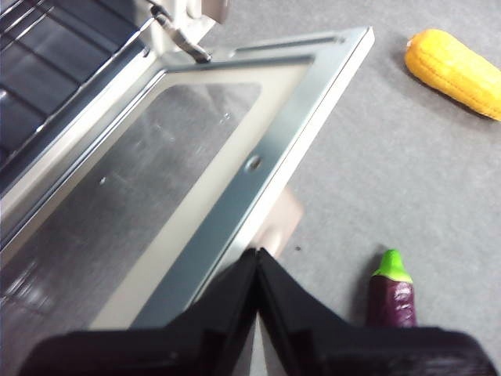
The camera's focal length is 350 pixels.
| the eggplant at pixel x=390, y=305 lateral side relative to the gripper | right |
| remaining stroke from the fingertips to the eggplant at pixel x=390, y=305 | 12.3 cm |
